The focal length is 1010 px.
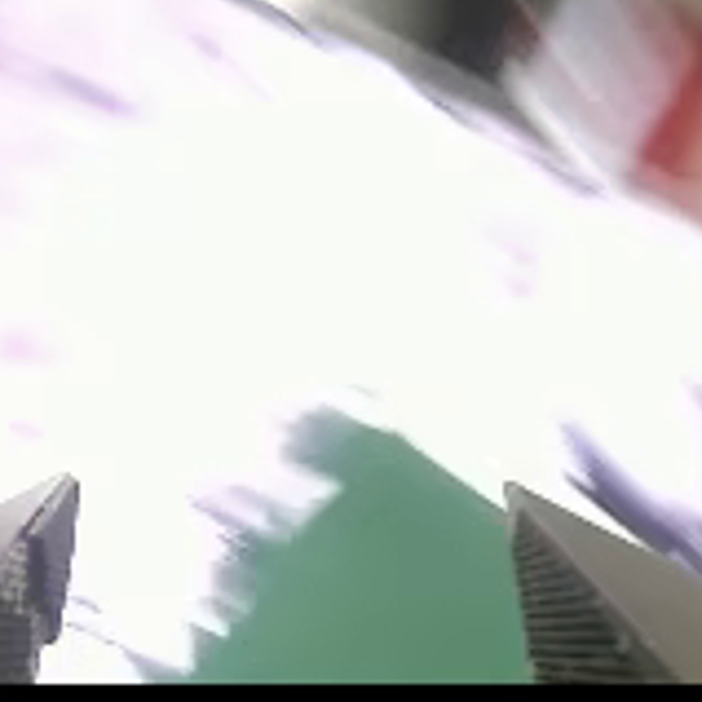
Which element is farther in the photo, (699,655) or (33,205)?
(33,205)

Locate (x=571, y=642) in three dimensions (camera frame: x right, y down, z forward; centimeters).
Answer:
(2.9, 3.9, 13.9)

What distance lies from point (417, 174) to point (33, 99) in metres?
0.249

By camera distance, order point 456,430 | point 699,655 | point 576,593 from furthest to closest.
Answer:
point 456,430 → point 576,593 → point 699,655

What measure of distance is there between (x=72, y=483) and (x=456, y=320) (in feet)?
1.283

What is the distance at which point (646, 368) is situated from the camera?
1.684 feet

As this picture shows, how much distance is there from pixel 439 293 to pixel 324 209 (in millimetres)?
85

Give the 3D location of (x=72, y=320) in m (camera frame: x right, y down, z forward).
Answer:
(-0.161, -0.018, 0.576)

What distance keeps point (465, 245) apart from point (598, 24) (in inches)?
5.73

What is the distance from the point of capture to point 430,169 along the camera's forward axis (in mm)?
571

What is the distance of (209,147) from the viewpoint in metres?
0.605

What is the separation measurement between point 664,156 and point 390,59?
6.48 inches

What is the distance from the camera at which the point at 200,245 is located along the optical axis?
1.912 ft

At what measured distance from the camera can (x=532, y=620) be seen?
15.4 centimetres

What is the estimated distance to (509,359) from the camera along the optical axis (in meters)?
0.523

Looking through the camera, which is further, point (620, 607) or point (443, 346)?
point (443, 346)

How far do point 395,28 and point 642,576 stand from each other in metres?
0.524

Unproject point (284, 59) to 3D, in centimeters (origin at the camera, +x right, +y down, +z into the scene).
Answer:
(-4.0, -17.7, 61.6)

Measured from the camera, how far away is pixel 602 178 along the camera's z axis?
21.59 inches

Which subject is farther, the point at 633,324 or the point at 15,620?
the point at 633,324

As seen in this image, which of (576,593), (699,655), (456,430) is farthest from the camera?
(456,430)

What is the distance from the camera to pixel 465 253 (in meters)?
0.549

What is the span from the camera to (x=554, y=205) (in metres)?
0.549
